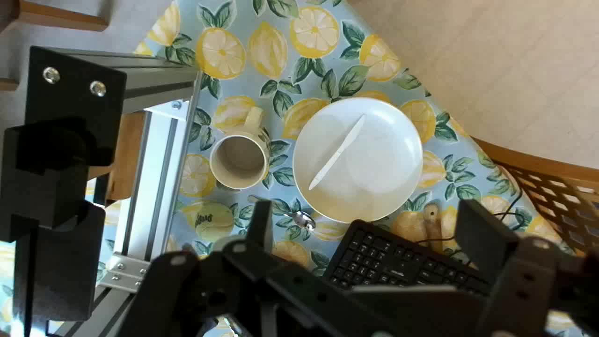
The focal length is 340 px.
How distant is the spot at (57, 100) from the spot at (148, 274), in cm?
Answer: 23.9
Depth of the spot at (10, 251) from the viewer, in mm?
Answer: 648
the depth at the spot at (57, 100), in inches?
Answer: 10.6
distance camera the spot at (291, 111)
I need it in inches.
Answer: 22.5
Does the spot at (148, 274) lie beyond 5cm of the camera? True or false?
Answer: true
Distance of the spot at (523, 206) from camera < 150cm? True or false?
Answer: true
